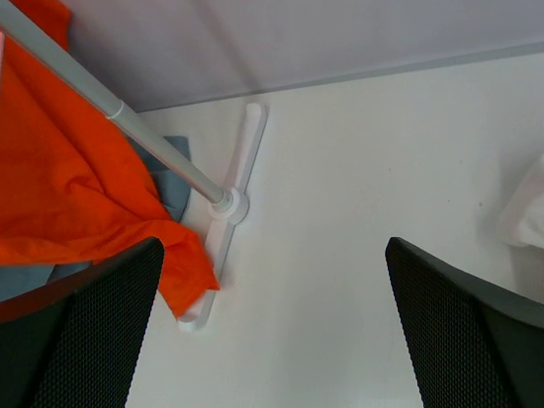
How far away from the viewer does the spot at <148, 22> sit? (in metres) Answer: Judging by eye, the spot at <148, 22> is 0.590m from the camera.
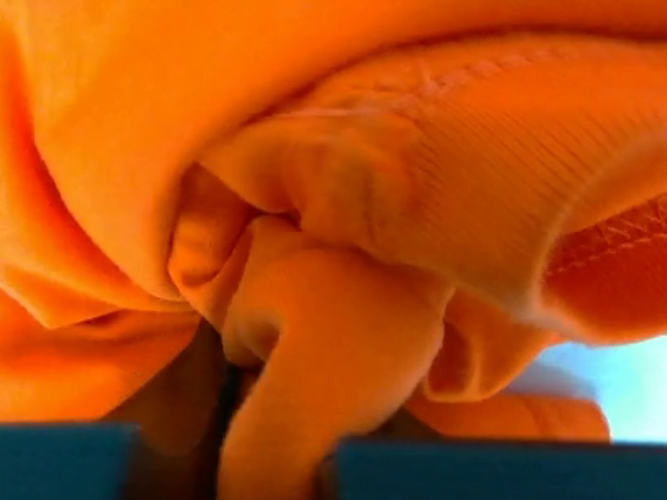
How far away from the viewer does the spot at <549, 217> sit? (in metres) Answer: Judging by eye, the spot at <549, 217> is 0.092m from the camera.
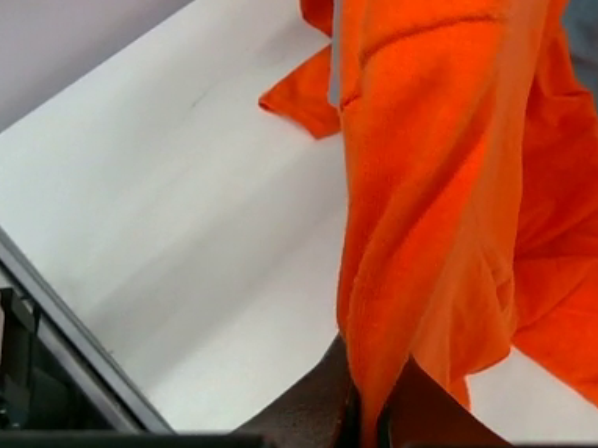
How far away from the viewer does the spot at <205, 331> sit? (in metres) Answer: Judging by eye, the spot at <205, 331> is 0.491m from the camera.
